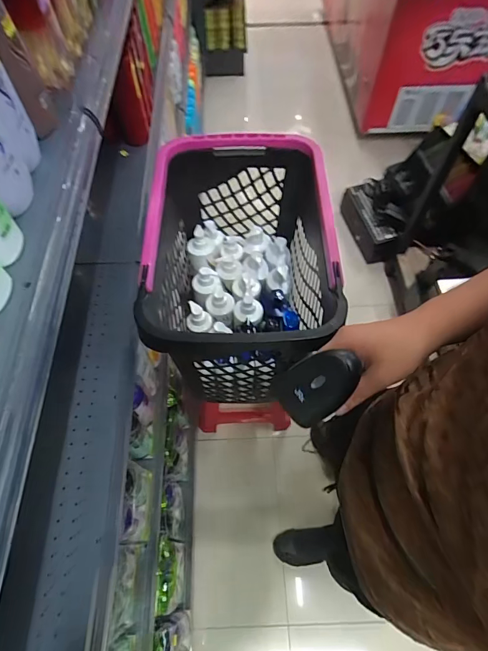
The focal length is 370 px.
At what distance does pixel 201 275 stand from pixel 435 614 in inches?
32.42

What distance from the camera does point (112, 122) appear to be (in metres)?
0.957

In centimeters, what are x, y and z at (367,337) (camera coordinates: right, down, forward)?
(13.7, 1.6, 42.2)

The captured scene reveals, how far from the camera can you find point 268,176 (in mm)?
1000

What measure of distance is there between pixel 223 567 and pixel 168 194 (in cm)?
118.9

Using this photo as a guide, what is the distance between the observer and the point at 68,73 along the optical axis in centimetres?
59.2

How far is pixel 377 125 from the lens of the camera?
2392 mm

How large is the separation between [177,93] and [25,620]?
1981mm

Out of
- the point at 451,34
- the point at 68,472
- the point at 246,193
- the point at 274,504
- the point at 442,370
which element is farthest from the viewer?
the point at 451,34

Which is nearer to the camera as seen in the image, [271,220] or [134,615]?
[134,615]

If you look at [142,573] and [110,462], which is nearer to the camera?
[110,462]

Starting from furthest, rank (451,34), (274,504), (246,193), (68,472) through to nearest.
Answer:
(451,34) → (274,504) → (246,193) → (68,472)

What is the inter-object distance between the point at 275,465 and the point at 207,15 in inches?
100.29

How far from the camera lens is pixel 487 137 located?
179.7cm

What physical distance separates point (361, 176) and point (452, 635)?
1.997 metres

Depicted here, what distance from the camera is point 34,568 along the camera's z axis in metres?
0.525

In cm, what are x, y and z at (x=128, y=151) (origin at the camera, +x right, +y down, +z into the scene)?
(-31.8, -46.7, 105.5)

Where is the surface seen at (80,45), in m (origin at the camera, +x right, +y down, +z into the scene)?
(-0.282, -0.475, 0.673)

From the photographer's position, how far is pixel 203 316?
93.1 centimetres

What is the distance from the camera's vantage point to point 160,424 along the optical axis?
1.049 meters

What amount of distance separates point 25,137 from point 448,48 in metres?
2.082

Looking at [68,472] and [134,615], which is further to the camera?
[134,615]

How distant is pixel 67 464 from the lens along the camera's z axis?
0.613 metres
